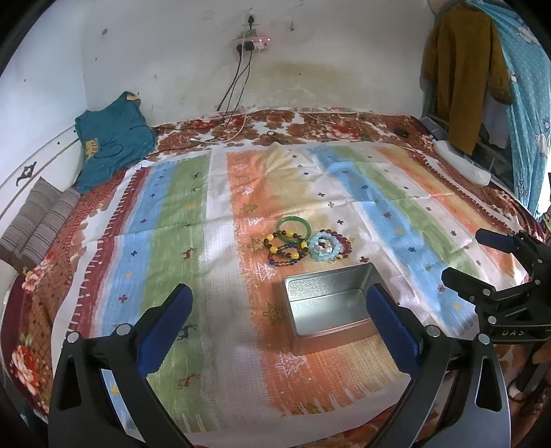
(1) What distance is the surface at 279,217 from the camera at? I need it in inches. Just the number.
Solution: 18.5
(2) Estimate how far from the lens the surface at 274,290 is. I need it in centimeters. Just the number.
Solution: 33.5
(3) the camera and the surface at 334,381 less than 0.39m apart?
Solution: yep
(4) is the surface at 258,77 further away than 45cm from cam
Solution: yep
